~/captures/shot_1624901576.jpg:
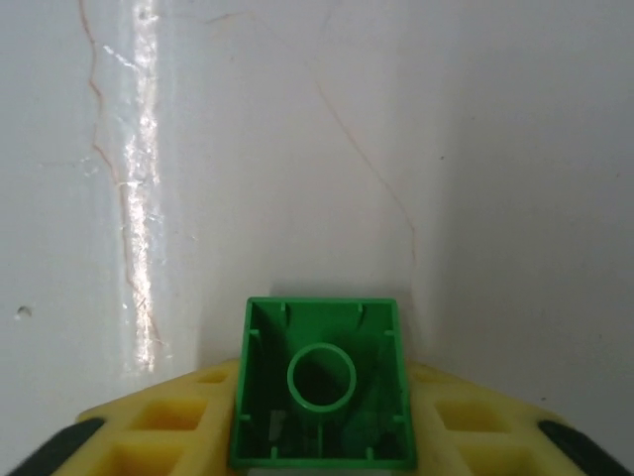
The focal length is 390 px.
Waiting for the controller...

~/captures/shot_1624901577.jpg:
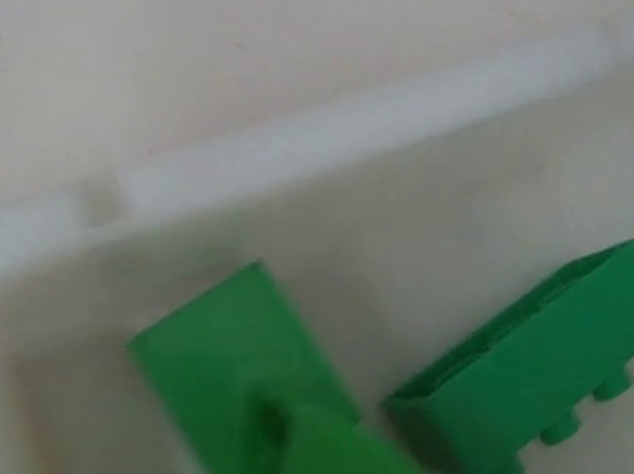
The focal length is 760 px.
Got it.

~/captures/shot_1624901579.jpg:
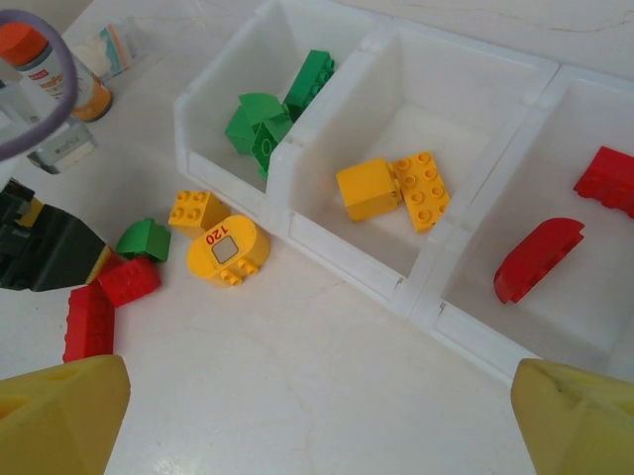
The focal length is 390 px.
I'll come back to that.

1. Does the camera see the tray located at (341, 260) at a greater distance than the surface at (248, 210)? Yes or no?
No
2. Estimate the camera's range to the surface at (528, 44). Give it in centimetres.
34.5
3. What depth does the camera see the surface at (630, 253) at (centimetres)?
25.4
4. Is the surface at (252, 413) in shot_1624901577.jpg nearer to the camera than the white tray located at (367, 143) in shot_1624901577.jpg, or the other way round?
white tray located at (367, 143) in shot_1624901577.jpg
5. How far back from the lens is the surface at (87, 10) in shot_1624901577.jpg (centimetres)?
19.0
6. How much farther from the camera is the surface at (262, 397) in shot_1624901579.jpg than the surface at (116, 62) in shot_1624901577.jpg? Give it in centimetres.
9.8
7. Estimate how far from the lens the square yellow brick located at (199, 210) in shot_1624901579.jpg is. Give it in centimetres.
31.8
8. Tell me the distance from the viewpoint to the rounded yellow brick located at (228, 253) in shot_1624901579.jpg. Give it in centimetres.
30.3
